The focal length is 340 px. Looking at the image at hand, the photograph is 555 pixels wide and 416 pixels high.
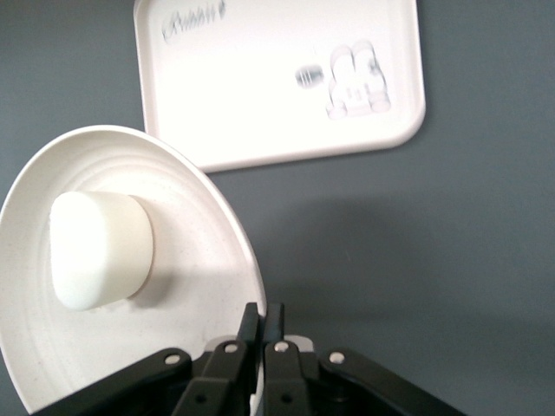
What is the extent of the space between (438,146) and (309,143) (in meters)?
0.118

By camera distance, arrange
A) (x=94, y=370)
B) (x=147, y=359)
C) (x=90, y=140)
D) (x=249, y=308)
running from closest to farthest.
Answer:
(x=147, y=359) < (x=249, y=308) < (x=90, y=140) < (x=94, y=370)

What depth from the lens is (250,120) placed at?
1.150 feet

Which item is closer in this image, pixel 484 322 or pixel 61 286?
pixel 61 286

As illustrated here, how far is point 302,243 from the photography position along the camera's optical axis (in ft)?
1.131

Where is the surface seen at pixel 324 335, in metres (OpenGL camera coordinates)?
(0.046, -0.129, -0.342)

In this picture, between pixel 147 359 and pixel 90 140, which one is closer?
pixel 147 359

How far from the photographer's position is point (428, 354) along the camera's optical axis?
30.9cm

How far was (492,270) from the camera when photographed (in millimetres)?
288

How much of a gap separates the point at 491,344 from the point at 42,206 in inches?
14.29

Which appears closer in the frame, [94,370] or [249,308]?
[249,308]

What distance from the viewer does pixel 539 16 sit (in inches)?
10.55

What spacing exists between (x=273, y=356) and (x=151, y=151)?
120 mm

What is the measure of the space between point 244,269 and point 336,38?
256 mm

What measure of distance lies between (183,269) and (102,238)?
44 mm

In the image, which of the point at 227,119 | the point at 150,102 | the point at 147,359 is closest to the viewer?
the point at 147,359

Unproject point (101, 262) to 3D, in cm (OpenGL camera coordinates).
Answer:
(-8.5, -2.5, -15.9)

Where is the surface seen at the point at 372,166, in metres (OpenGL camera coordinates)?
(0.088, 0.040, -0.317)

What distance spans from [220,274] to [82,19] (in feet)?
1.412

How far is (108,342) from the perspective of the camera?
8.07 inches

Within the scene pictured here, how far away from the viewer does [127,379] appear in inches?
4.02

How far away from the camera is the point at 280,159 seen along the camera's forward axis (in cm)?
34.5

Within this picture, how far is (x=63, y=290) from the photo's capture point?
0.530 ft
